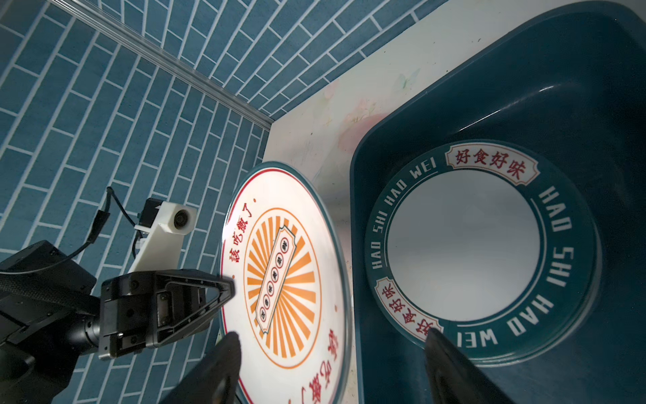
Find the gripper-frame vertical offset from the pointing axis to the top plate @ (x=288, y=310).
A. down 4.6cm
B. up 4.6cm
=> A. down 4.6cm
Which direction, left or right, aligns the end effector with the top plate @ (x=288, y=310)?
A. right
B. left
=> B. left
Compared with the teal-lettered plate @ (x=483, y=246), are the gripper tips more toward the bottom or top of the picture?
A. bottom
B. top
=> A. bottom
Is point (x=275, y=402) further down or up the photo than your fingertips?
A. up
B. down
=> B. down
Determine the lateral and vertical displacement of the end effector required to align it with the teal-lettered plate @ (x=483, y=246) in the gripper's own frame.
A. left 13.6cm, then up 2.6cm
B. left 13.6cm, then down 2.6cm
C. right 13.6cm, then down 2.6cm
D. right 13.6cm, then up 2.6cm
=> C. right 13.6cm, then down 2.6cm
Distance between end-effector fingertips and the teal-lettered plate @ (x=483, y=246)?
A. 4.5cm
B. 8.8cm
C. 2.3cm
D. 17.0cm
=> D. 17.0cm
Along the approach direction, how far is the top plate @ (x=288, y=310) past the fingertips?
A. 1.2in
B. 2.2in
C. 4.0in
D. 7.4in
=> B. 2.2in
